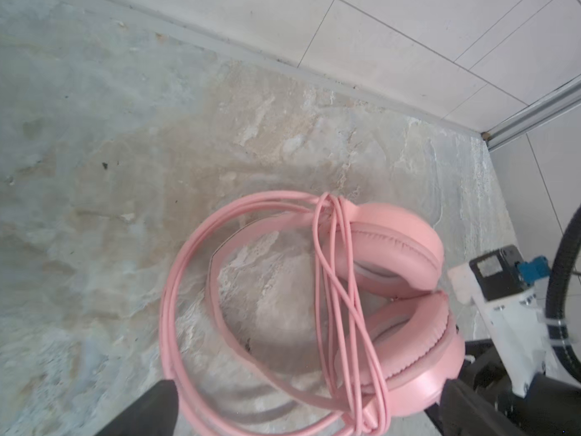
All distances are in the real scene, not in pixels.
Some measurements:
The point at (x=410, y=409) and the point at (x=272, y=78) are 323 millimetres apart.
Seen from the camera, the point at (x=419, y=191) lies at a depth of 389 millimetres.
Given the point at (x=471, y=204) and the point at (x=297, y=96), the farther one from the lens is the point at (x=471, y=204).
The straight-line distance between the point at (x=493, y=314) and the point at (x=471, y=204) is 310 millimetres.
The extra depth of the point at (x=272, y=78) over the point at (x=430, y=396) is 151 millimetres.
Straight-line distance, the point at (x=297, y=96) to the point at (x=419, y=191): 208 millimetres.
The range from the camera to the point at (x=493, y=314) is 189 millimetres.
